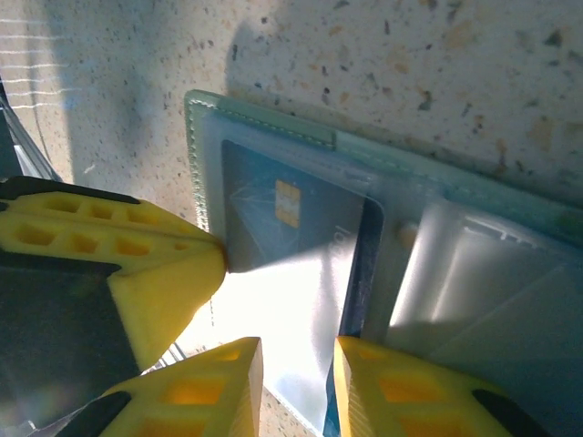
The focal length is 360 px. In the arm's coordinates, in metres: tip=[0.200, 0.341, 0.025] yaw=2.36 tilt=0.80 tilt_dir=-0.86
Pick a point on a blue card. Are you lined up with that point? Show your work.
Blue card: pixel (291, 237)
Spot straight below the gripper: (324, 335)
Gap right in the image: about -0.011 m
Gap up in the image: about 0.027 m
Image right, in the arm's axes = (cos(yaw), sin(yaw)) = (cos(2.36), sin(2.36)) = (-0.710, 0.704)
Image up, in the arm's axes = (-sin(yaw), cos(yaw)) = (-0.704, -0.710)
Move = gap right * image right + gap up * image up = -0.011 * (-0.710, 0.704) + 0.027 * (-0.704, -0.710) = (-0.011, -0.027) m
Goal = tip + move = (0.200, 0.341) + (-0.011, -0.027) = (0.189, 0.314) m
Length of the move = sqrt((-0.011)^2 + (-0.027)^2) = 0.029 m
Lined up (within 0.02 m)? 0.029 >= 0.02, so no
